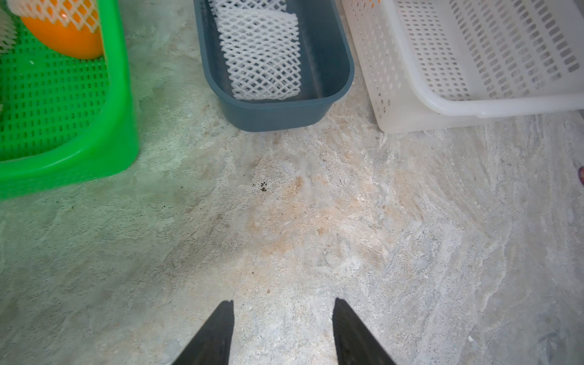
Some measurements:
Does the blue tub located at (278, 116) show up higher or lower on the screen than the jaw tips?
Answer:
Higher
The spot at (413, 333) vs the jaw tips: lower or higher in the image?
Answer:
Lower
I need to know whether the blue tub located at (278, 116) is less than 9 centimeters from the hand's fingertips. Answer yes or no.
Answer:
No
